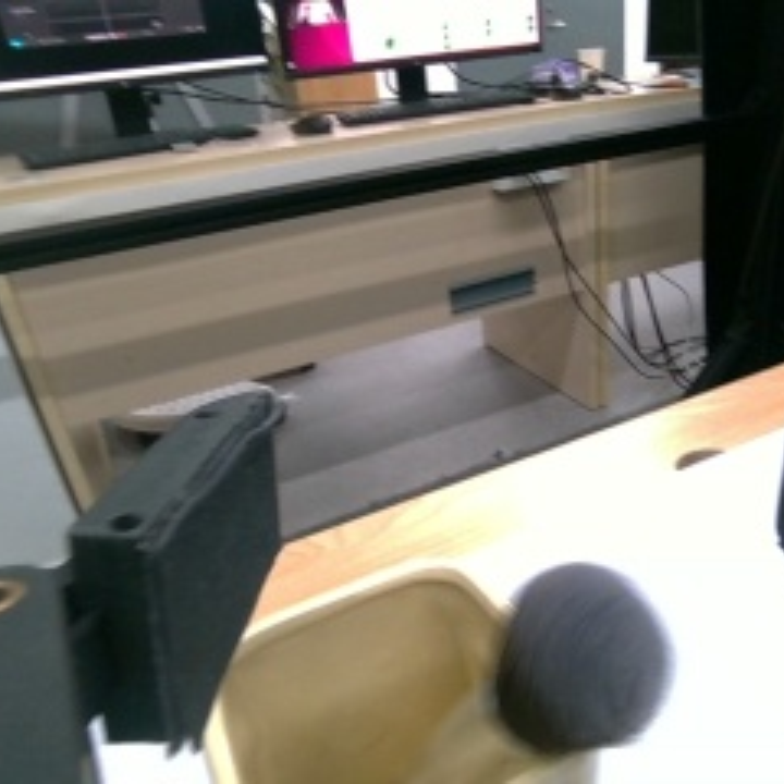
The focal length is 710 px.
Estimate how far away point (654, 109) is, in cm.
131.5
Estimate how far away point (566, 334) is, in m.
1.816
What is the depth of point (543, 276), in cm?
159.2
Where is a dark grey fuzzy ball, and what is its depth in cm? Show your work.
Position in the image: (579, 654)
Opposite edges: (501, 658), (671, 658)
Span in pixels = 671 − 501 = 170 px
Physical span ≈ 3.3 cm
Depth = focal length × physical span / span in pixels = 710 × 3.3 / 170 = 13.8 cm
